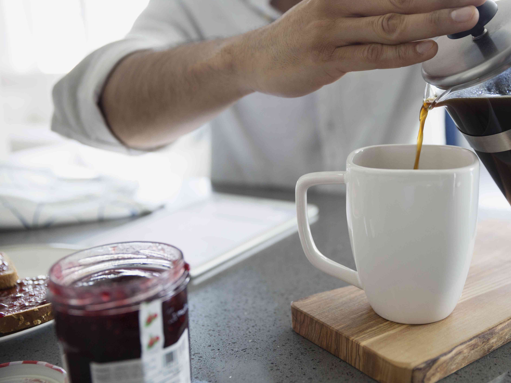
Verify: width of the white ceramic mug at (403,227) > 0.3 meters?
[A] No
[B] Yes
A
Length of the straight line joining the stainless steel lid at (491,46) and the white ceramic mug at (403,227)?
[A] 0.134 meters
[B] 0.293 meters
A
Tell me how far into the scene the stainless steel lid at (491,46) sits, measured from the camera.
[A] 0.289 meters
[B] 0.802 meters
[C] 0.406 meters
[D] 0.571 meters
C
